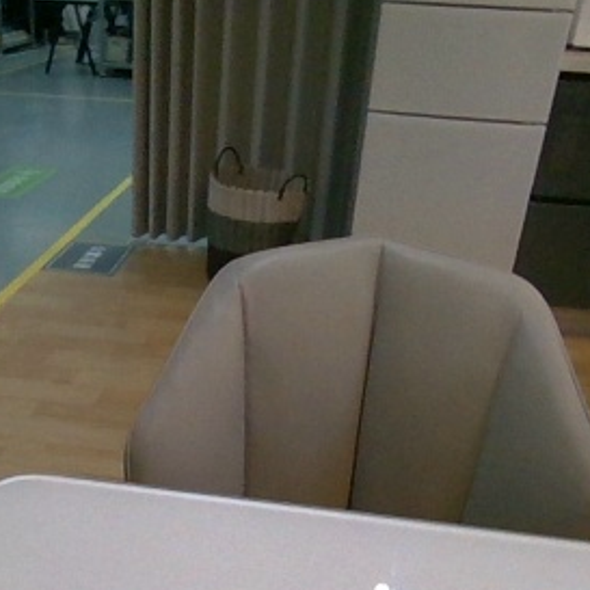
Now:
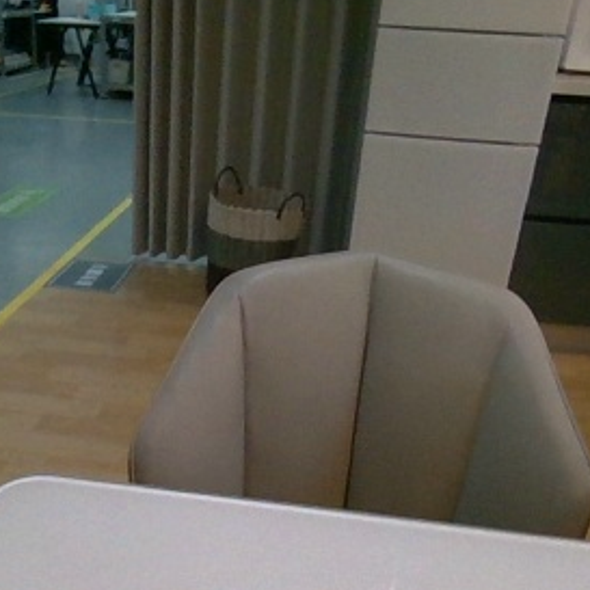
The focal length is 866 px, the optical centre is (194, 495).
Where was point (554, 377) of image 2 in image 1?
[568, 368]
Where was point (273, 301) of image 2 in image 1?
[275, 289]
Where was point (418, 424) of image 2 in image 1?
[425, 418]
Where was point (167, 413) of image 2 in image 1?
[164, 407]
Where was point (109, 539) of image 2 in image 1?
[103, 540]
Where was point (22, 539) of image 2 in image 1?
[12, 540]
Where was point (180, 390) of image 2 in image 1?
[178, 382]
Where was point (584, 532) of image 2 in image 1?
out of view
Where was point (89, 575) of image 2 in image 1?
[82, 580]
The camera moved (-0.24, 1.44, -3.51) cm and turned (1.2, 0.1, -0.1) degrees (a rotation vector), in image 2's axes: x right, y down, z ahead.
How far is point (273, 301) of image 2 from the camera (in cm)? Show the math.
In image 1: (275, 289)
Lens distortion: small
Corrected for the turn = (275, 289) rotated by (-1.2, -0.1, 0.1) degrees = (273, 308)
Disparity in y = 308 - 301 = 7 px, too small to triangulate
Depth by eye ≈ 91.8 cm
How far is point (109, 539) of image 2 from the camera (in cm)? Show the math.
In image 1: (103, 540)
Lens distortion: small
Corrected for the turn = (103, 540) rotated by (-1.2, -0.1, 0.1) degrees = (101, 558)
Disparity in y = 558 - 539 = 19 px
Pixels from centre = 558 - 495 = 63 px
Depth = (focal length × move down - pixels from centre × move ahead) / disparity = (866 × 1.44 - 63 × (-3.51)) / 19 = (1247.04 - (-221.13)) / 19 = 1468.17 / 19 = 77.3 cm
